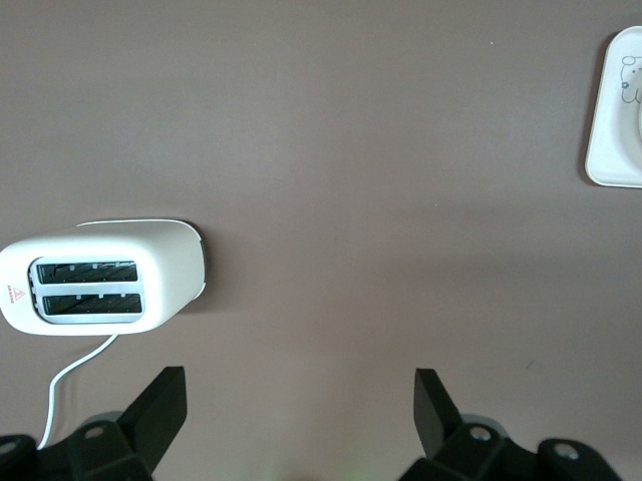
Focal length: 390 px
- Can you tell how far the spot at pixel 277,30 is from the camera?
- About 22.1 inches.
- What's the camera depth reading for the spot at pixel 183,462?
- Its depth is about 27.5 inches.
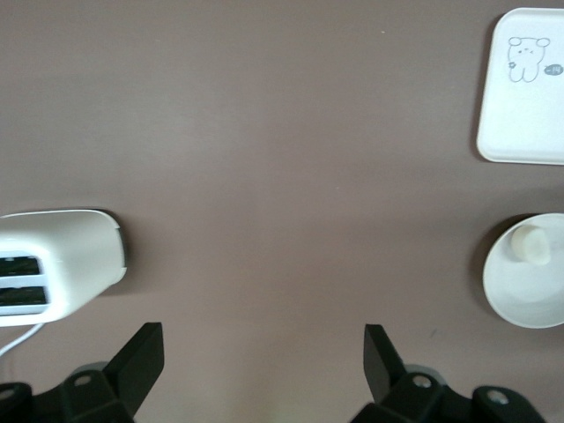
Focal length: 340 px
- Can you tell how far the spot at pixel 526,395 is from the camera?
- About 24.5 inches.
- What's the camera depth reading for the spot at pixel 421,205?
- Its depth is about 22.0 inches.
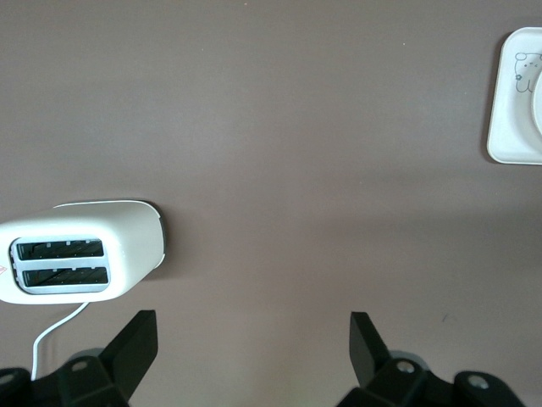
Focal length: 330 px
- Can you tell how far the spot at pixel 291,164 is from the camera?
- About 23.2 inches.
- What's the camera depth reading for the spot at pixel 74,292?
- Its depth is about 19.1 inches.
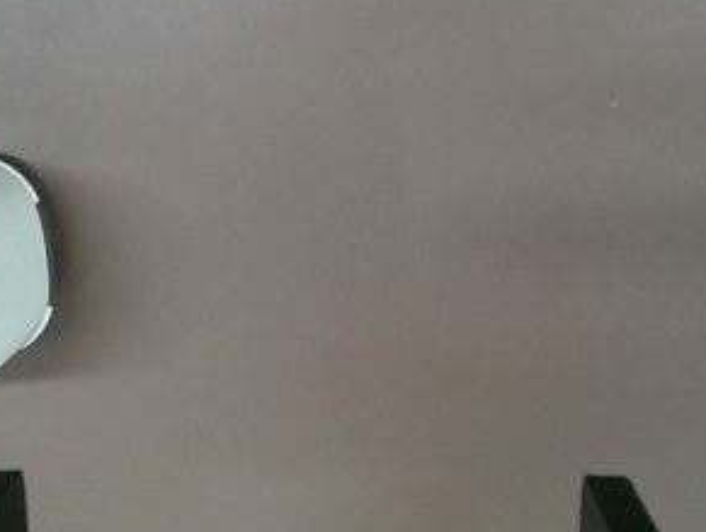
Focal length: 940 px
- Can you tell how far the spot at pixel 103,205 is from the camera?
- About 24.1 inches.
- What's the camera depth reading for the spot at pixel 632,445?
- Its depth is about 25.3 inches.
